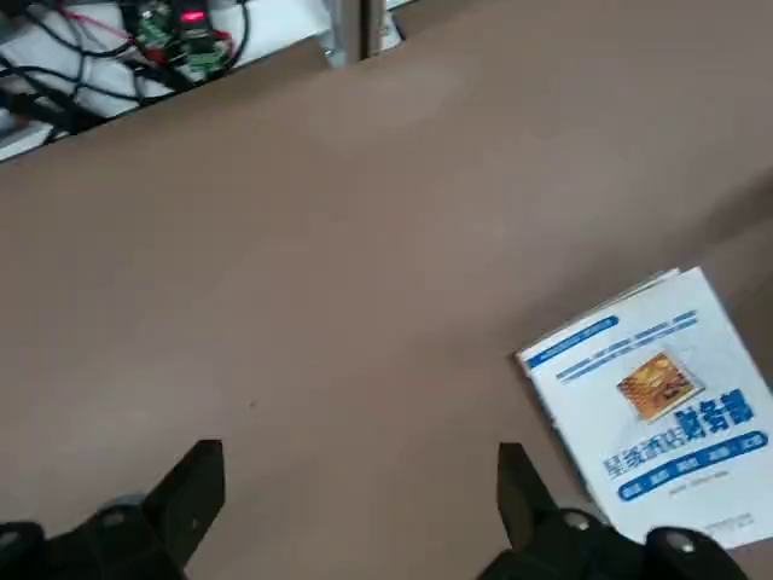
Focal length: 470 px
The book near (652, 412) sits 14.5 in from the gripper's fingertips.
